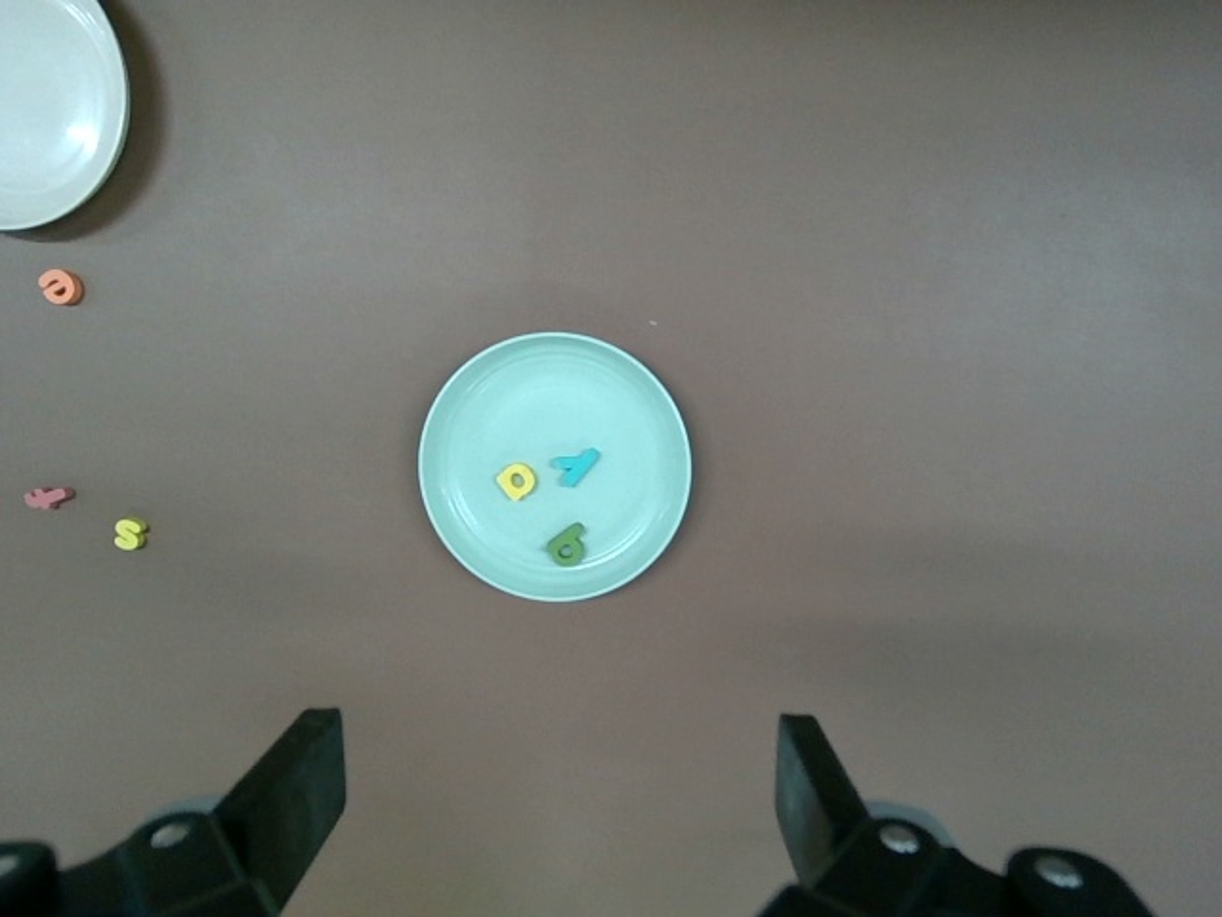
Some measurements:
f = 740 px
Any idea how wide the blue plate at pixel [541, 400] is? 19.8 centimetres.
